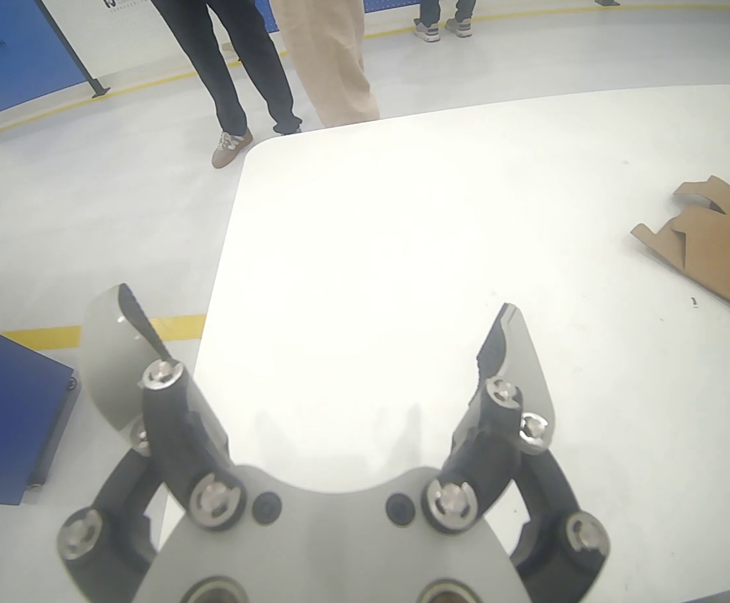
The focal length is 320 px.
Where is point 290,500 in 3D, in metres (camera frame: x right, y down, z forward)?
(-0.015, 0.039, 0.061)

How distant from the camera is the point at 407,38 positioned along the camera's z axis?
2.283 meters

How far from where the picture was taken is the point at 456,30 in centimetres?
219.6

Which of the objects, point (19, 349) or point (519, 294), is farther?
point (19, 349)

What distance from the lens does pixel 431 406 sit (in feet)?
0.873

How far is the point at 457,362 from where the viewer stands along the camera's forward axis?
28.4cm

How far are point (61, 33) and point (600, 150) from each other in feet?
13.602

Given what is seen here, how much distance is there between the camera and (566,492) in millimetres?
77

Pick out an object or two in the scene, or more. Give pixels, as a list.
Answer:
- carton (717,247)

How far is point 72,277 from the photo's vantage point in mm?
1368

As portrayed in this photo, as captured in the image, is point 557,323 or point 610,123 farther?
point 610,123

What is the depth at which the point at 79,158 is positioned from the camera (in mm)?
1983

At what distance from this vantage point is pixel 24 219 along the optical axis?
66.34 inches

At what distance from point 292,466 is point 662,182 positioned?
1.697ft

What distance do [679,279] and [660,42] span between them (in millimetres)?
2853

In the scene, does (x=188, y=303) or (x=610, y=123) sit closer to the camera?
(x=610, y=123)

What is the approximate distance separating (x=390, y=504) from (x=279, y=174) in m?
0.477

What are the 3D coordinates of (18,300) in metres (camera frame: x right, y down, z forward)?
(-1.712, -0.001, 1.325)
